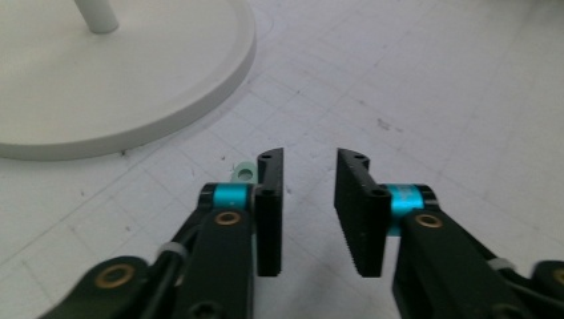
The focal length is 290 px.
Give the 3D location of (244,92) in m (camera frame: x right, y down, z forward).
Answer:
(-0.023, -0.042, 0.183)

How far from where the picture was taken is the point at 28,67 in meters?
0.169

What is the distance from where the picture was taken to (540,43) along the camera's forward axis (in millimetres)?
236

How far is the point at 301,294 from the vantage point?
114 mm

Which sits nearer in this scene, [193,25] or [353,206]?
[353,206]

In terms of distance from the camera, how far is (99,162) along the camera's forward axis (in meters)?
0.146

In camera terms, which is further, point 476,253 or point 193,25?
point 193,25

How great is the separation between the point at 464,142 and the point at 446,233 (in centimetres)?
12.8

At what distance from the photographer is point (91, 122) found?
0.146 m

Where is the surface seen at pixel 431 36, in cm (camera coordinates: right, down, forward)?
(12.3, -10.0, 23.4)

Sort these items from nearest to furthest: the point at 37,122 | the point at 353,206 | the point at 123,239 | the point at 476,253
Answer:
the point at 476,253, the point at 353,206, the point at 123,239, the point at 37,122

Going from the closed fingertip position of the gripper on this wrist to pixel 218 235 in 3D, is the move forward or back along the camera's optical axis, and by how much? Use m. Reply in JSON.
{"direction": "back", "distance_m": 0.049}

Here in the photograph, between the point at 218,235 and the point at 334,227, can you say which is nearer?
the point at 218,235

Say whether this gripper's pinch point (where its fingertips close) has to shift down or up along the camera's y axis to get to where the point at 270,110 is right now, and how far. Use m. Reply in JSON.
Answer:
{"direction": "up", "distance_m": 0.035}

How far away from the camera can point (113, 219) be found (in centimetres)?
12.9

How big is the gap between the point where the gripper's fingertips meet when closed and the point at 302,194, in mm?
31

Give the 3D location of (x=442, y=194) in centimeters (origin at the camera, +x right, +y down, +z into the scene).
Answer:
(8.2, 1.8, 14.6)

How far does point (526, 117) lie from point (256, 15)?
210 mm

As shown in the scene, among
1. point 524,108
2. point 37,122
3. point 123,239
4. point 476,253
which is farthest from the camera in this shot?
point 524,108

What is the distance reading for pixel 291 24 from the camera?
0.234 m

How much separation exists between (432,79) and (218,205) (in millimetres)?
186

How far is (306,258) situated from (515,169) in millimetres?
130

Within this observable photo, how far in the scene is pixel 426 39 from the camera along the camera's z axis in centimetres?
23.1

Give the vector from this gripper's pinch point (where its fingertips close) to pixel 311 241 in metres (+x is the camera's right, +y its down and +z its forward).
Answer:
(0.003, 0.030, 0.015)

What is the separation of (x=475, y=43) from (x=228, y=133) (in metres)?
0.215

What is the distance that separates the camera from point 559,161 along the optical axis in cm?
16.3

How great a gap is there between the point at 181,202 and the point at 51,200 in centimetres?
6.0
